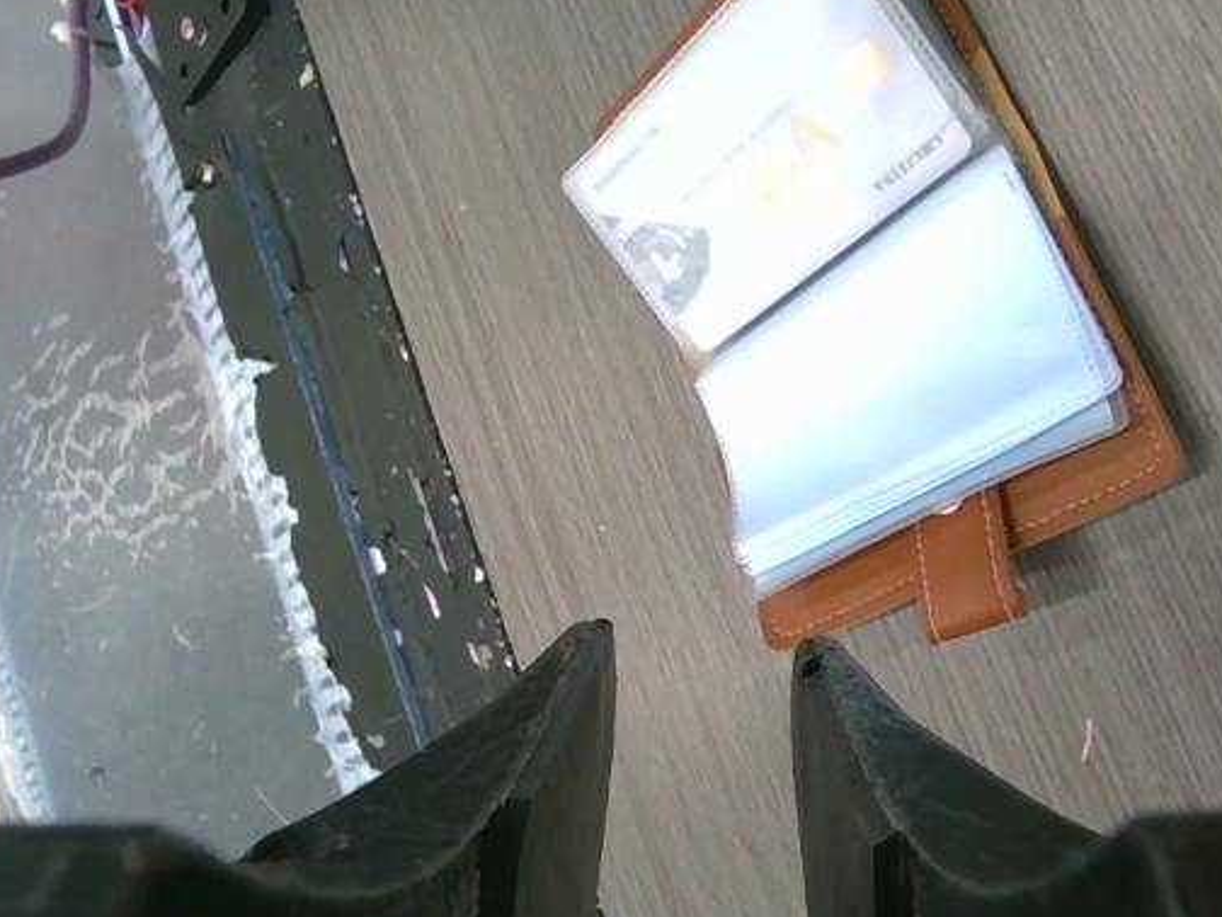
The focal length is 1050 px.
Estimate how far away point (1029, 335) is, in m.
0.211
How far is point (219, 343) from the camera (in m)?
0.438
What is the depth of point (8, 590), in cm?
63.7
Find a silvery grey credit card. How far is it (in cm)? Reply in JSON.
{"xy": [806, 117], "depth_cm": 22.6}
